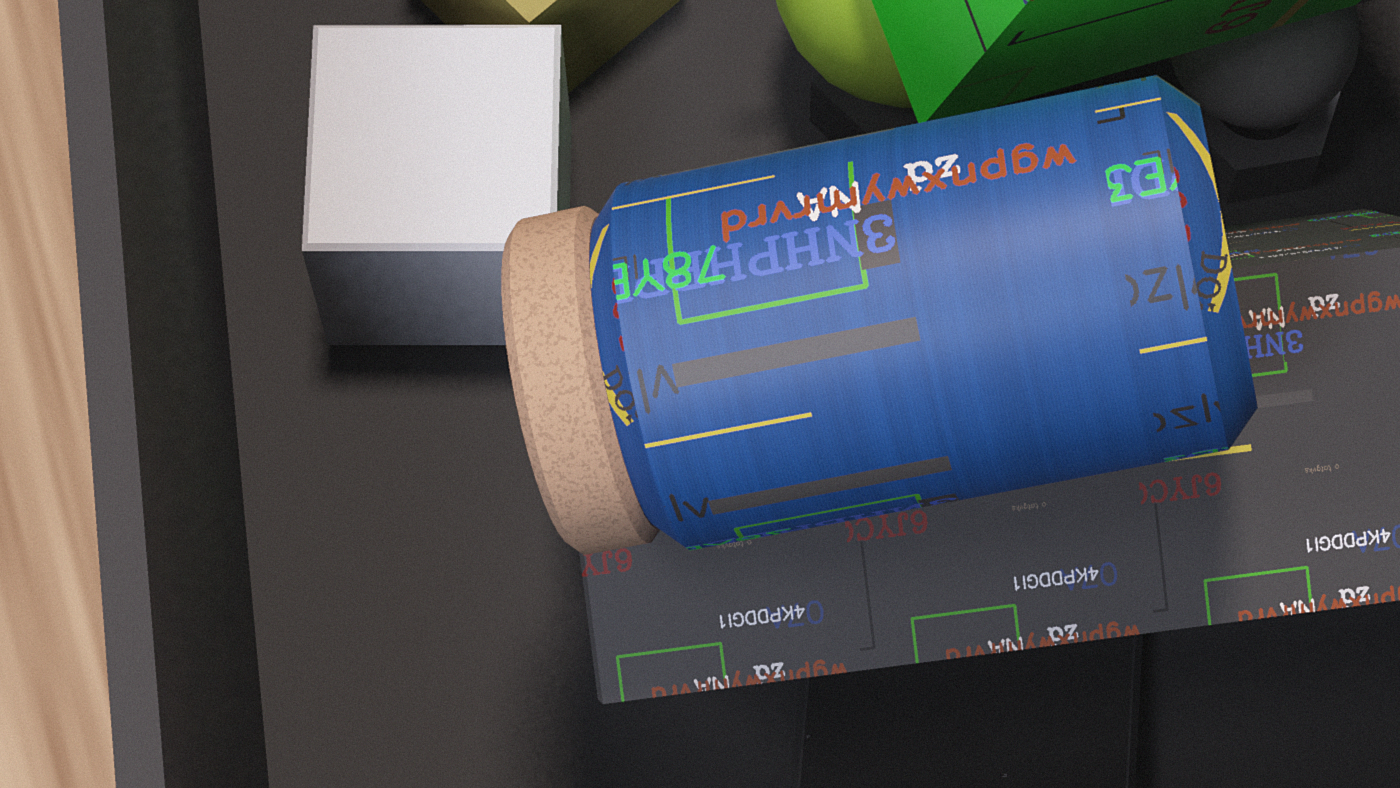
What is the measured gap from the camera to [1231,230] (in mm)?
739

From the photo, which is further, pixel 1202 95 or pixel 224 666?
pixel 1202 95

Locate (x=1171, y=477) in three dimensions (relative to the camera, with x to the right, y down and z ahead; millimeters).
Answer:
(85, 15, 657)

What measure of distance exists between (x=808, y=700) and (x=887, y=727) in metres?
0.02

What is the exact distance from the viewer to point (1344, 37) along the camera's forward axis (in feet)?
2.46

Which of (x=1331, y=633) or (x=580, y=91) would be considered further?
(x=580, y=91)

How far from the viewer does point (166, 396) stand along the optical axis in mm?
641

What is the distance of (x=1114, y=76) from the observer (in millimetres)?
799

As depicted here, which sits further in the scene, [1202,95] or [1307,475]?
[1202,95]

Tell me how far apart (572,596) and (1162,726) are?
0.12 m

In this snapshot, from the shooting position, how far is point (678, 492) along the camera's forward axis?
595 mm

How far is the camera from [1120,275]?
22.67 inches

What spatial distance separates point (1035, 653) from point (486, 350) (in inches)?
5.32

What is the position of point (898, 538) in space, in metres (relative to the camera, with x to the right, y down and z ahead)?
(0.036, 0.026, 0.656)

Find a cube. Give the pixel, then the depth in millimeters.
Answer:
[428, 174], 735 millimeters

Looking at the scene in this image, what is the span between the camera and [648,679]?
2.153 feet

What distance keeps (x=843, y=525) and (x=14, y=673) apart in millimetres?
197

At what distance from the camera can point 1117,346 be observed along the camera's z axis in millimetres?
578
